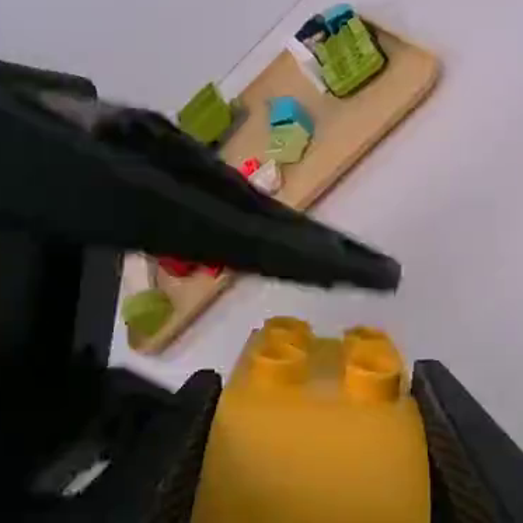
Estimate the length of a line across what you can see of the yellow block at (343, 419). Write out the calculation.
Actual span: about 3.1 cm
Endpoints: (215, 419), (419, 419)
Span in pixels = 419 - 215 = 204 px
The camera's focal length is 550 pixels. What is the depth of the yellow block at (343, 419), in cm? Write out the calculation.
Depth = focal length * actual span / span in pixels = 550 * 3.1 / 204 = 8.4 cm
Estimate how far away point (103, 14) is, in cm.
69.9
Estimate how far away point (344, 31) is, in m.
0.554
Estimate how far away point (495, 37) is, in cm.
44.1
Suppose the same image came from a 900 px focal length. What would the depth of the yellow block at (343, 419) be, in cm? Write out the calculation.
Depth = focal length * actual span / span in pixels = 900 * 3.1 / 204 = 13.7 cm
